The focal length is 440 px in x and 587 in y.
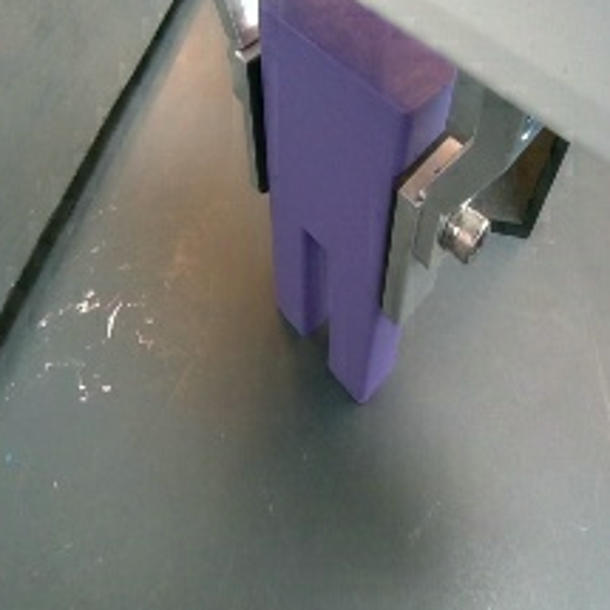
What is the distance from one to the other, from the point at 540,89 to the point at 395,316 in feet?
0.265

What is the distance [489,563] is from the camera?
0.482ft

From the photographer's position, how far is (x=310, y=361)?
0.601ft

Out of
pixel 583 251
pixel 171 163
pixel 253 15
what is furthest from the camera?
pixel 171 163

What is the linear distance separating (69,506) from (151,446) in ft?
0.100

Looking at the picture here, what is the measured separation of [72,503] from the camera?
0.156 m

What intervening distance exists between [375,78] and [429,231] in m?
0.032

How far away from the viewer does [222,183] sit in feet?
0.761

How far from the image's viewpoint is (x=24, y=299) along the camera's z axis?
196 mm

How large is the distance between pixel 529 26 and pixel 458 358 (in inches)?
5.27

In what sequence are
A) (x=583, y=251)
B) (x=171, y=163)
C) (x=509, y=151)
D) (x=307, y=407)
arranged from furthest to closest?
1. (x=171, y=163)
2. (x=583, y=251)
3. (x=307, y=407)
4. (x=509, y=151)

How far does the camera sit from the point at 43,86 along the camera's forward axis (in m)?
0.218

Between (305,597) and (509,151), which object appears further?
(305,597)

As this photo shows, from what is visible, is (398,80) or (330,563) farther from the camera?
(330,563)

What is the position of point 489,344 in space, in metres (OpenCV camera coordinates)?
(0.079, 0.013, 0.187)

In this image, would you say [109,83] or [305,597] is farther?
[109,83]

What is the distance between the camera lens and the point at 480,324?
19.2cm

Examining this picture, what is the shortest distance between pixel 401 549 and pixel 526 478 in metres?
0.052

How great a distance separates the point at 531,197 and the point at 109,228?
0.201 m

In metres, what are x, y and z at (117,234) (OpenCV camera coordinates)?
(-0.090, -0.026, 0.215)

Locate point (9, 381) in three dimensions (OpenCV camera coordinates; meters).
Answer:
(-0.118, 0.023, 0.178)

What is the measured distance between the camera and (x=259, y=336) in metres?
0.189

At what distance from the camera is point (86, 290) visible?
0.652 ft
